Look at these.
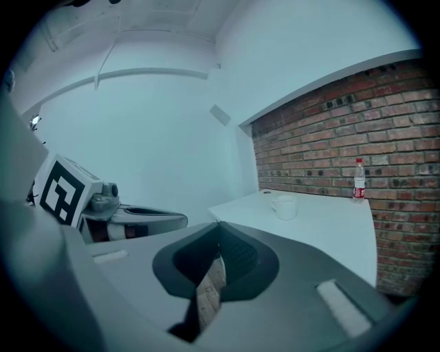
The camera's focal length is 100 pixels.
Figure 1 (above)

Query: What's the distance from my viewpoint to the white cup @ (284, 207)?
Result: 0.387 metres.
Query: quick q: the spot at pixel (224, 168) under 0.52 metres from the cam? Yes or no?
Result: No.
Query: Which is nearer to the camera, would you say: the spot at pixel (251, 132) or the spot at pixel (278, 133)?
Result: I'd say the spot at pixel (278, 133).
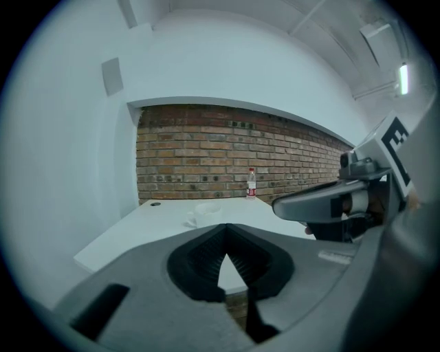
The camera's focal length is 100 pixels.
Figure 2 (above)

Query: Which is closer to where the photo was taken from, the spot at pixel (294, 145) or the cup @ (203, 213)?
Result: The cup @ (203, 213) is the nearer one.
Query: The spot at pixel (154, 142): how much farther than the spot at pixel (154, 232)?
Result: It's 0.306 metres farther away.
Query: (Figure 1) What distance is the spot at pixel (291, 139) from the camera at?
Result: Around 0.657 metres.
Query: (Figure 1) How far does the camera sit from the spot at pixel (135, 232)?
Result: I'd say 0.086 metres.
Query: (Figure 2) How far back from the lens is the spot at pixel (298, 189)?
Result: Maybe 0.873 metres.
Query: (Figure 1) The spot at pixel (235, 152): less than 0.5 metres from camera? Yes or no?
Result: No.
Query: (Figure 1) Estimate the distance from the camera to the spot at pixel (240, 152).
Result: About 0.951 metres.
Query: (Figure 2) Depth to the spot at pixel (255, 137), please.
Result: It's about 0.749 metres away.
